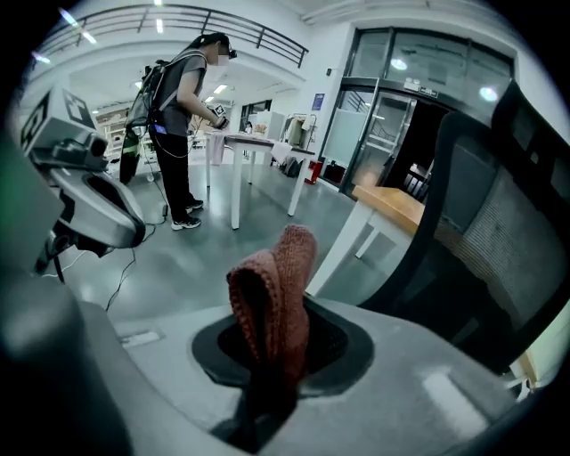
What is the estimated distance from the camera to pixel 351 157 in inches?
99.48

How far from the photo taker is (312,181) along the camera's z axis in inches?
113.30

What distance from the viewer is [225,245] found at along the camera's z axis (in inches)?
39.69

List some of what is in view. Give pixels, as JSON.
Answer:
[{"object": "folded cloth", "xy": [276, 294]}]

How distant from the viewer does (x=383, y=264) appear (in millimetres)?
1241

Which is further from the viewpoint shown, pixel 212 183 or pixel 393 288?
pixel 212 183

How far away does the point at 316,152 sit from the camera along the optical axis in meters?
2.905

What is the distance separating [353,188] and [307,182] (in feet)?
3.341

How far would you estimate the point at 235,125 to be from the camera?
4.957 metres

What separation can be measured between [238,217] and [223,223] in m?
0.198

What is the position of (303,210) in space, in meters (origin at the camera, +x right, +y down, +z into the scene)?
(0.227, -0.271, 1.770)

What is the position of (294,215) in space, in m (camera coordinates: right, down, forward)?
(0.098, -0.180, 1.597)

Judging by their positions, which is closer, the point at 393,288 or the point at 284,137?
the point at 393,288

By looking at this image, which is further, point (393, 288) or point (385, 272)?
point (385, 272)

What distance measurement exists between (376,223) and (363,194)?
78 mm

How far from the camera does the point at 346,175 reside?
272.2 cm

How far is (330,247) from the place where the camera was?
128.9cm

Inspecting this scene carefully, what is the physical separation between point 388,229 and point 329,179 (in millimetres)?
3268
